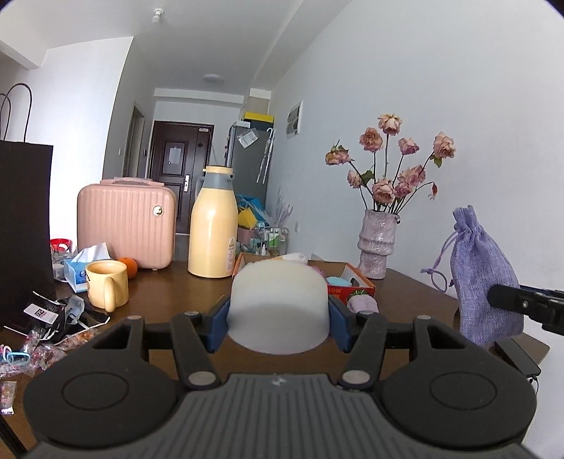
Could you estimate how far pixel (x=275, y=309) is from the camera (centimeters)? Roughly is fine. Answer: 12 centimeters
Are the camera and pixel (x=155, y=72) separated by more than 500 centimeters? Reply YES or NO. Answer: NO
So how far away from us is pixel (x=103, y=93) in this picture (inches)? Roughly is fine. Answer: 83 inches
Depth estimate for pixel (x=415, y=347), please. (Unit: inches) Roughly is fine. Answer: 3 inches
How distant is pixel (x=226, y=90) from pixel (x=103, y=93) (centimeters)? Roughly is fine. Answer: 241 centimeters
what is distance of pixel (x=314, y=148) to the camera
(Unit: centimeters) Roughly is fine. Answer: 202 centimeters
